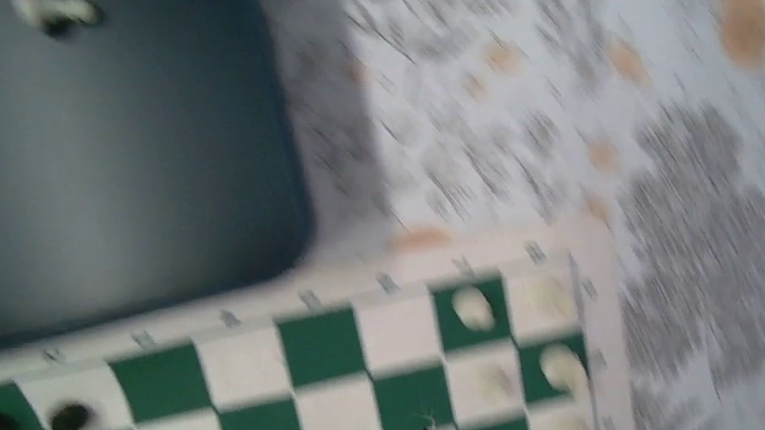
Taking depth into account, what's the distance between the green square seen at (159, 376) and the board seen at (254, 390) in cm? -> approx. 4 cm
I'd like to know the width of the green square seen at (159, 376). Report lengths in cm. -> approx. 4 cm
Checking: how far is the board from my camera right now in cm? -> approx. 25 cm
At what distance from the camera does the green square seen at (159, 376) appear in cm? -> approx. 24 cm
